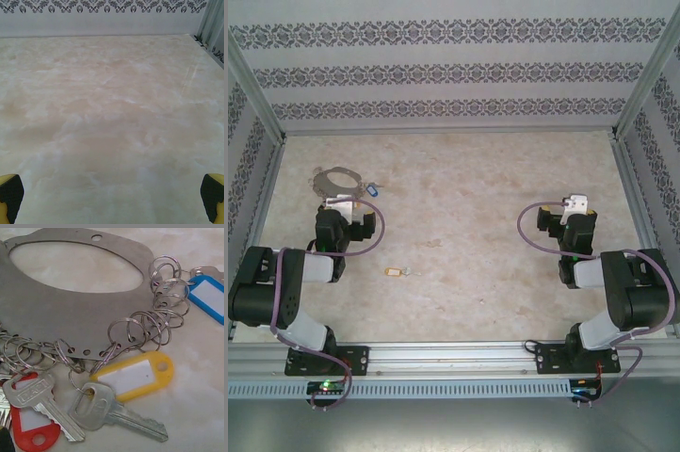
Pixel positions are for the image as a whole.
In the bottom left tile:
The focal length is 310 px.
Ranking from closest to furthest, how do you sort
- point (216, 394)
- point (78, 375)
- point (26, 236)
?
point (216, 394), point (78, 375), point (26, 236)

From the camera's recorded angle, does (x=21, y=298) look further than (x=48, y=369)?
Yes

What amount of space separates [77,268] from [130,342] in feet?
0.27

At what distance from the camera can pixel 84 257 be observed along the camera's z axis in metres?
0.25

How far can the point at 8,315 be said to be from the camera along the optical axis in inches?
8.84

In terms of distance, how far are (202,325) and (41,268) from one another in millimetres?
132

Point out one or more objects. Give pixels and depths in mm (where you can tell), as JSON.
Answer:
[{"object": "keyring", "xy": [17, 308]}, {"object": "yellow tag", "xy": [134, 375], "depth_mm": 176}, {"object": "red tag", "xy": [34, 431], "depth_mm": 168}, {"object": "blue tag", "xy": [218, 300], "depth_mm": 196}]

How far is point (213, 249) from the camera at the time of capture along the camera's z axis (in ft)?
0.76

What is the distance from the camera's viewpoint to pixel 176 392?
0.547 feet

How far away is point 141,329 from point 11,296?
0.10 meters

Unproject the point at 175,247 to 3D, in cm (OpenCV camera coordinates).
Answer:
(4.9, -7.2, 23.9)

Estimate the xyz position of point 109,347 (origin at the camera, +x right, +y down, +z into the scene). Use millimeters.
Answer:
(-1, 4, 193)

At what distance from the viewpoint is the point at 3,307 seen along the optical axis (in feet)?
0.75

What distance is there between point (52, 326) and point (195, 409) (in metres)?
0.11

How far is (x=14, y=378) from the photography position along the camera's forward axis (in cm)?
19.1

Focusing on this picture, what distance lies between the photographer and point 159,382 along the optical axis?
0.17 meters

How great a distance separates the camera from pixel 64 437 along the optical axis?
0.17m

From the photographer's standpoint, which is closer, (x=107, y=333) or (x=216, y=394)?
(x=216, y=394)
